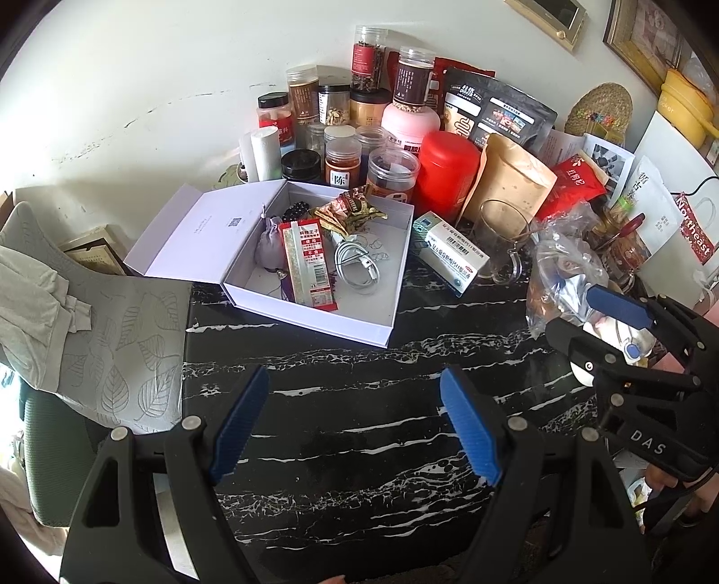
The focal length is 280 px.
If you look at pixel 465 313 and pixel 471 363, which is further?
pixel 465 313

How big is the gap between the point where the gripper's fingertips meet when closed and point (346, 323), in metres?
0.197

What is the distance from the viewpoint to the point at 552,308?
328mm

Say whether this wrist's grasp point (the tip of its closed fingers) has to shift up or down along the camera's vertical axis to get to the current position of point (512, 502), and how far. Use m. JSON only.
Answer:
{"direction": "down", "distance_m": 0.017}

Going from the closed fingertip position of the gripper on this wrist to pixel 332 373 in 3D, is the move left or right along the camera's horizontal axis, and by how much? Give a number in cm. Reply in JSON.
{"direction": "left", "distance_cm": 2.9}

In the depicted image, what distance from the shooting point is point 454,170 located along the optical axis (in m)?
0.382

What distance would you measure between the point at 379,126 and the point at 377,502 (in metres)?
0.575

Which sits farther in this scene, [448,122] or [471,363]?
[448,122]

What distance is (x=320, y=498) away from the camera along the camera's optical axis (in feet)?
0.826

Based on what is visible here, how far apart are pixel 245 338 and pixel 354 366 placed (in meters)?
0.152

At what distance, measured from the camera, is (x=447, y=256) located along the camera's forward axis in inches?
14.90

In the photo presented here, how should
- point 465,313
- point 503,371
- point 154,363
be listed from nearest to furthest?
point 503,371 < point 465,313 < point 154,363

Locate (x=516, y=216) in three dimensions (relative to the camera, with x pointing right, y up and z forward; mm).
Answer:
(275, 125, 406)

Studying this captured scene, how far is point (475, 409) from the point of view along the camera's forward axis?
0.082m

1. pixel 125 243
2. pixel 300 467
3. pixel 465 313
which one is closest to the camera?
pixel 300 467

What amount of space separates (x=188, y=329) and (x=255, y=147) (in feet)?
1.042

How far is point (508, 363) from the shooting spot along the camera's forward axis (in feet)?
1.165

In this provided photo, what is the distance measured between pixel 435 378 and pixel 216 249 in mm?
356

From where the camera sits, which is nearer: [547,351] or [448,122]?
[547,351]

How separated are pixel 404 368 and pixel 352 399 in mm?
79

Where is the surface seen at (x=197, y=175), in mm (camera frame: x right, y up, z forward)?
(-383, 275, 549)

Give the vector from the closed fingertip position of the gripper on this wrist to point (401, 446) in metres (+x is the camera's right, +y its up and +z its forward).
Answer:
(0.056, -0.154, 0.162)

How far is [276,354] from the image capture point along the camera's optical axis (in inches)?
13.57

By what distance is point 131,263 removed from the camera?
15.15 inches

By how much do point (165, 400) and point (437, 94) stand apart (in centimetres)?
93.6

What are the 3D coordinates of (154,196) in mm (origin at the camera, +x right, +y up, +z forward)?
(-527, 245, 555)

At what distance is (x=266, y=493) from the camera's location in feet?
0.815
